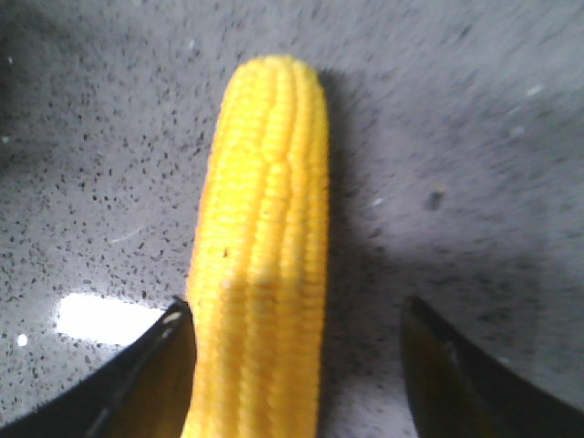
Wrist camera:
Q1. how far away is the spot at (453, 15) from the camera in this shot
(in cm) Roughly is fine.
A1. 19

Q2. how far away is the spot at (501, 184) from the camera in this shot
(in cm) Roughly is fine.
A2. 18

Q3. how far away is the spot at (158, 132) from the camera in this shot
(in cm) Roughly is fine.
A3. 20

